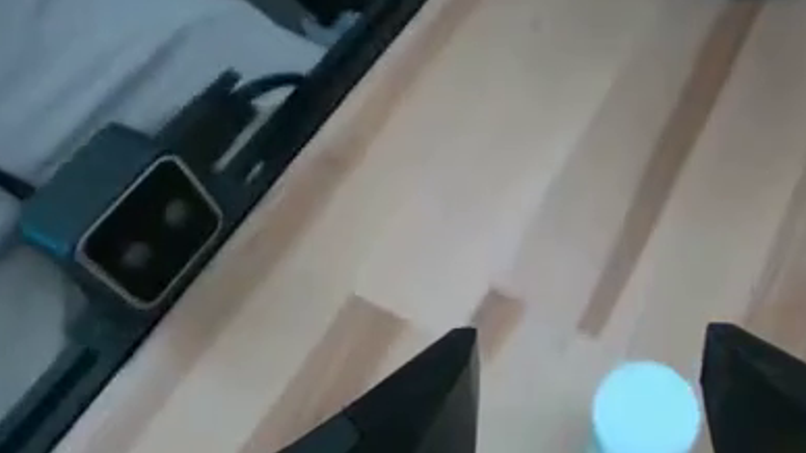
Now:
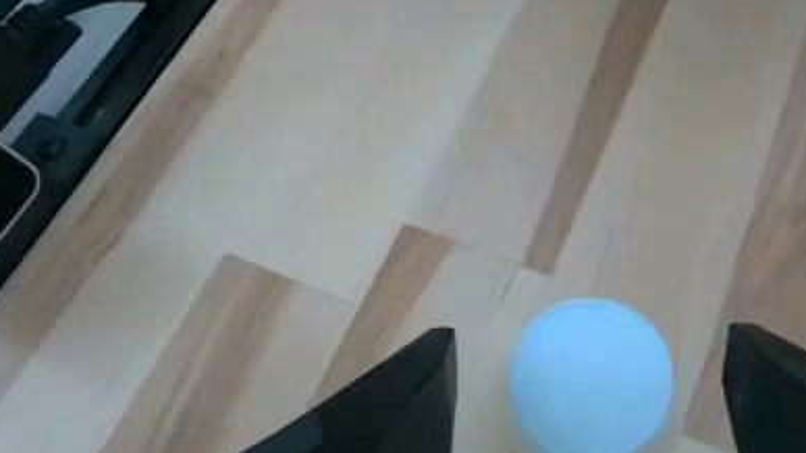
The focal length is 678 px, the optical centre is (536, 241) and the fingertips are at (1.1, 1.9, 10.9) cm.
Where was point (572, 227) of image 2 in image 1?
[617, 303]
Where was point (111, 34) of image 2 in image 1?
[270, 111]
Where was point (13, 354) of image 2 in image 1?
[182, 357]
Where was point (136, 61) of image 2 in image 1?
[284, 133]
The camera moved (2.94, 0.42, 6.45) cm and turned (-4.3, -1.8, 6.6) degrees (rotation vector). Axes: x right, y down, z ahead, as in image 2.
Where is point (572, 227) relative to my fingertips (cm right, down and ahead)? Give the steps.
In image 1: (617, 303)
Lens distortion: small
Corrected for the turn = (617, 303) rotated by (4.3, 1.8, -6.6) degrees = (642, 241)
Shift in x = 642 − 572 = 70 px
Pixels from centre = 642 − 536 = 106 px
Depth = (focal length × move right − pixels from centre × move ahead) ÷ shift = (678 × 2.94 − 106 × 6.45) ÷ 70 = (1993.32 − 683.7) ÷ 70 = 1309.62 ÷ 70 = 18.7 cm
Right of the camera = (x − centre x) × depth ÷ focal length = (572 − 536) × 18.7 ÷ 678 = 1.0 cm
Down from the camera = (y − centre y) × depth ÷ focal length = (227 − 241) × 18.7 ÷ 678 = -0.4 cm
From the fingertips = (right, down, depth) − fingertips = (1.0, -0.4, 18.7) − (1.1, 1.9, 10.9) = (-0.1, -2.3, 7.8) cm
Is that point where the fingertips would close? no
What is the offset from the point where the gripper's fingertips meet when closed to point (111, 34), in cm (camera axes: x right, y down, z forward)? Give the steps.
In image 1: (270, 111)
Lens distortion: small
Corrected for the turn = (270, 111) rotated by (4.3, 1.8, -6.6) degrees = (274, 90)
Shift in x = 274 − 111 = 163 px
Pixels from centre = 274 − 536 = -262 px
Depth = (focal length × move right − pixels from centre × move ahead) ÷ shift = (678 × 2.94 − (-262) × 6.45) ÷ 163 = (1993.32 − (-1689.9)) ÷ 163 = 3683.22 ÷ 163 = 22.6 cm
Right of the camera ≈ -14.4 cm
Down from the camera ≈ -7.0 cm
From the fingertips = (right, down, depth) − fingertips = (-14.4, -7.0, 22.6) − (1.1, 1.9, 10.9) = (-15.5, -8.9, 11.7) cm
Is that point where the fingertips would close? no
